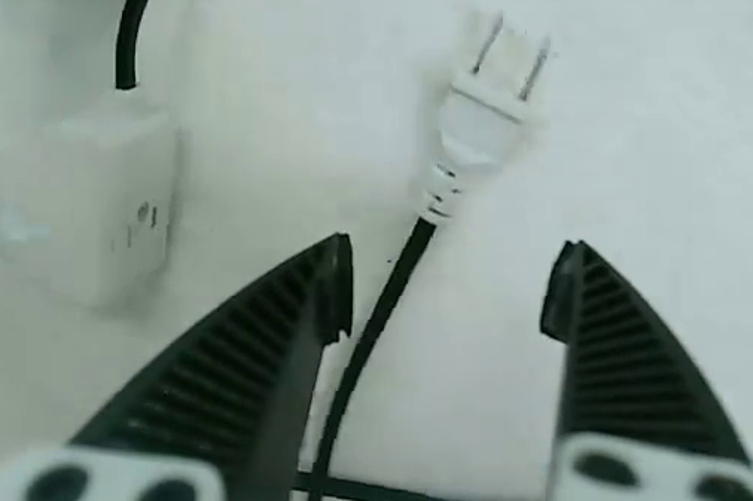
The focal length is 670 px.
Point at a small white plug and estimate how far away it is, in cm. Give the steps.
Pixel: (484, 110)
Edge pixels: (436, 223), (519, 35)
Span in the image = sqrt((519 - 436)^2 + (223 - 35)^2) = 206 px
Real span ≈ 5.3 cm
Distance from the camera = focal length * real span / span in the image = 670 * 5.3 / 206 = 17.2 cm
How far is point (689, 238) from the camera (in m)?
0.169
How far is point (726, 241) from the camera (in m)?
0.168
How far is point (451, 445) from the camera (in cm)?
19.4
